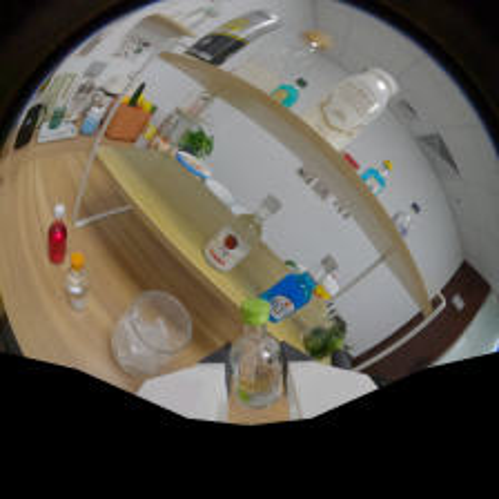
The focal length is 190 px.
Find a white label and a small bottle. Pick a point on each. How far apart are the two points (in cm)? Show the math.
White label: pixel (226, 248), depth ≈ 19.7 cm
Small bottle: pixel (243, 232), depth ≈ 18.9 cm
Difference across the image ≈ 2.4 cm
Depth difference = 19.7 - 18.9 = 0.8 cm
Total distance = √(difference across the image² + depth difference²) = √(2.4² + 0.8²) = 2.5 cm
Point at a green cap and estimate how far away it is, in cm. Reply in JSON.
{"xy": [252, 310], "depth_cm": 9.8}
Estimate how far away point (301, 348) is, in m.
0.22
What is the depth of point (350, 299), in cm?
210.8
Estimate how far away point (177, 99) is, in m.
0.97
